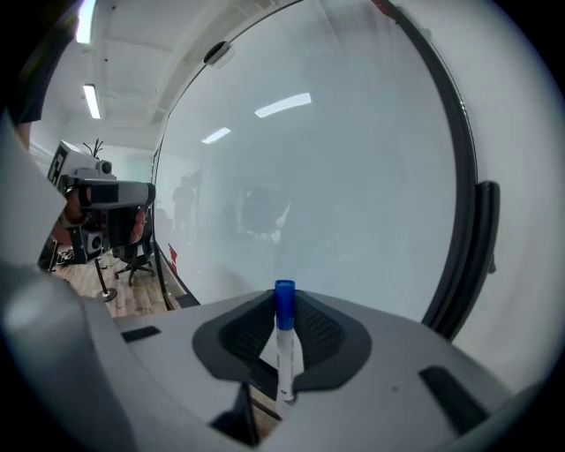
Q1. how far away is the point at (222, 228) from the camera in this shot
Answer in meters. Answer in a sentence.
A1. In camera coordinates, the point at (222, 228) has a depth of 0.220 meters.

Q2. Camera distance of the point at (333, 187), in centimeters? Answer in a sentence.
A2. From the lens, the point at (333, 187) is about 11.9 centimeters away.

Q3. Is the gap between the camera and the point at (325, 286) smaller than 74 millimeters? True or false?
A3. False.

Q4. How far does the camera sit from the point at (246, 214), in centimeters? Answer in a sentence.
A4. In camera coordinates, the point at (246, 214) has a depth of 18.5 centimeters.

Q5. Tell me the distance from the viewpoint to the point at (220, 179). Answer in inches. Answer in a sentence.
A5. The distance from the camera to the point at (220, 179) is 8.6 inches.

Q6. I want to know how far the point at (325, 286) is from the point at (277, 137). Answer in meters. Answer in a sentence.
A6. Going straight from the point at (325, 286) to the point at (277, 137) covers 0.182 meters.

